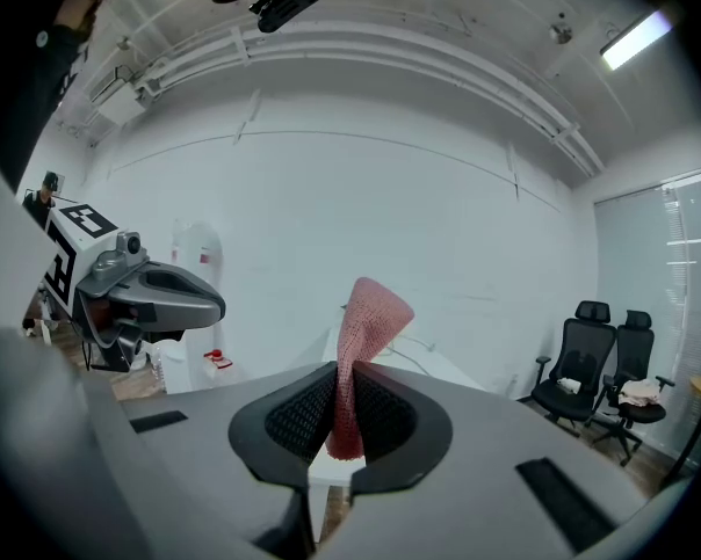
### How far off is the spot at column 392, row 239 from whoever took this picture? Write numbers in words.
forty-four inches

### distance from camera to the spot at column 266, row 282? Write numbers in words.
forty-four inches

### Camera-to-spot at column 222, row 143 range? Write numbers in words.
forty-two inches

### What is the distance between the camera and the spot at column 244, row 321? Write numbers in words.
forty-four inches

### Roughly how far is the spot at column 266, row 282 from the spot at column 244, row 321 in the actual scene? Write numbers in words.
thirteen inches

